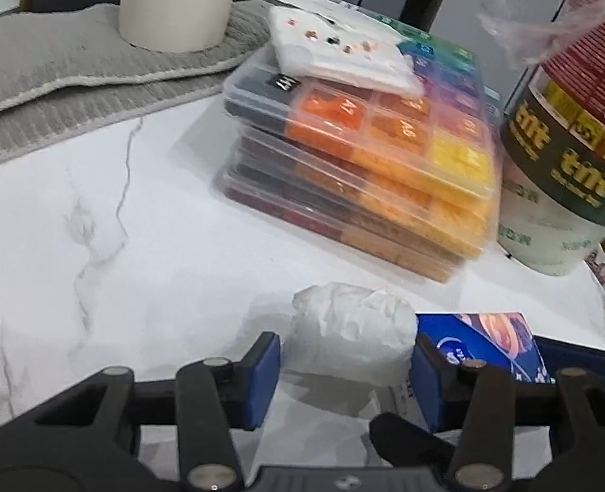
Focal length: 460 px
Depth reading at point [148, 44]? ~0.283 m
Please determine how far apart point [148, 44] and point [429, 172] are. ~0.217 m
Figure out whether point [331, 5] or point [11, 447] is nearer the camera. point [11, 447]
Range to point [429, 172]? ~0.188 m
Checking: how far is point [594, 440] from my camera right now? ~0.057 m
What's the camera's distance to point [487, 243]? ~0.192 m
Check whether the distance from the camera to point [513, 343] is below 0.1 m. no
